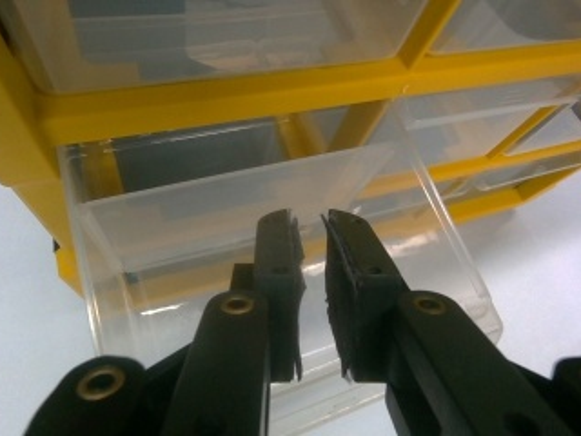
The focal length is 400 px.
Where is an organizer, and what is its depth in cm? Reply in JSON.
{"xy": [122, 42], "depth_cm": 9.9}
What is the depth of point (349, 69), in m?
0.132
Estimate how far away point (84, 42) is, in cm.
9.6
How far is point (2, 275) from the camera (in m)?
0.283
